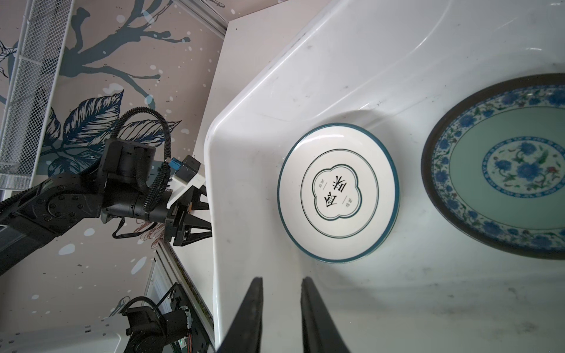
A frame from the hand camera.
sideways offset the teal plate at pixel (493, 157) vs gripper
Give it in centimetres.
21 cm to the right
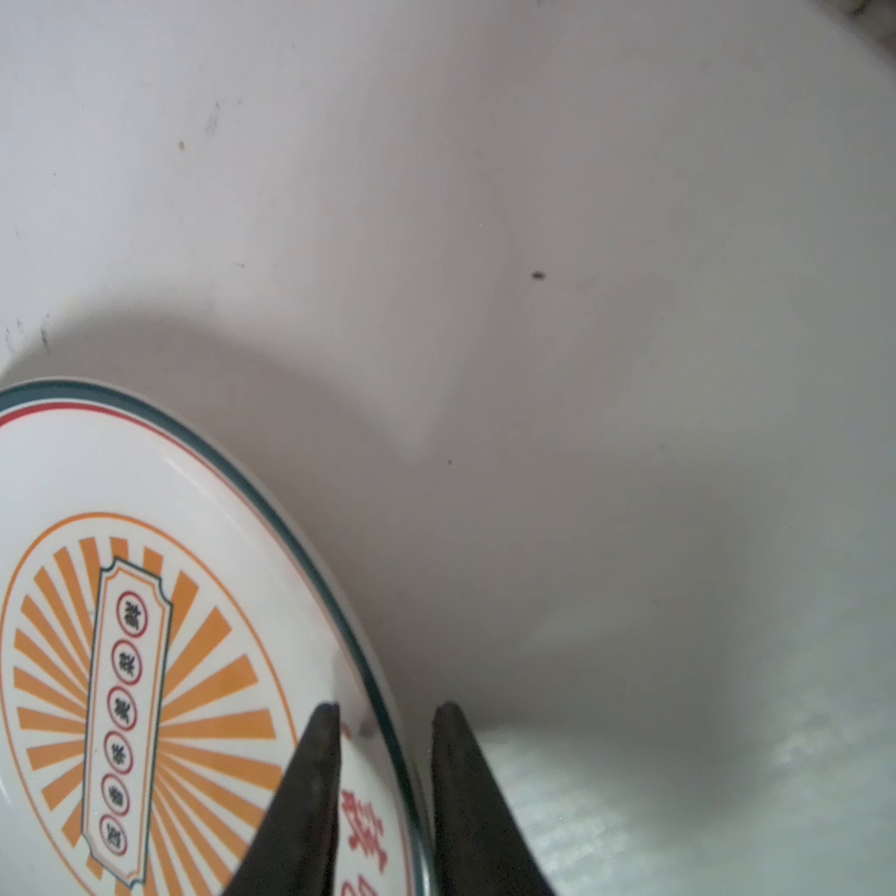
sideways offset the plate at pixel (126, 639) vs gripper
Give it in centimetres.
7 cm to the left
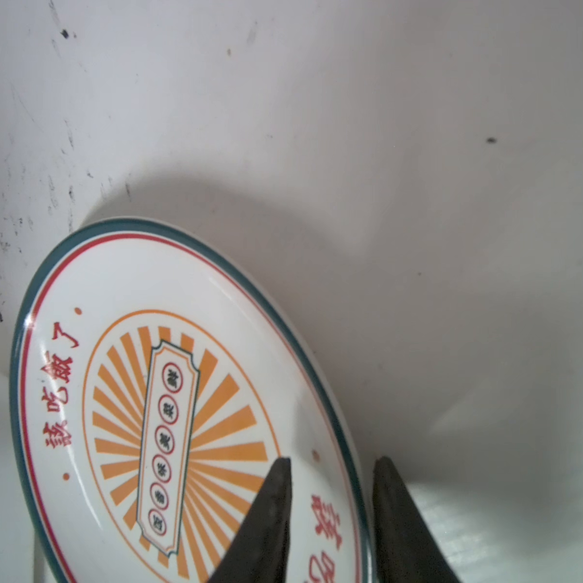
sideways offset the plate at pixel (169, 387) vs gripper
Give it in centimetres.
6 cm to the left
